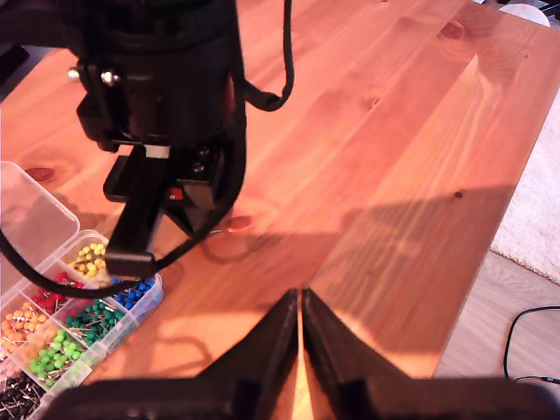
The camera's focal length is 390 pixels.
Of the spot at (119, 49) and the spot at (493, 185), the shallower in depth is the spot at (119, 49).
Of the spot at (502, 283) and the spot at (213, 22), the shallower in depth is the spot at (213, 22).
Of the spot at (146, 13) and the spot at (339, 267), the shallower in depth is the spot at (146, 13).
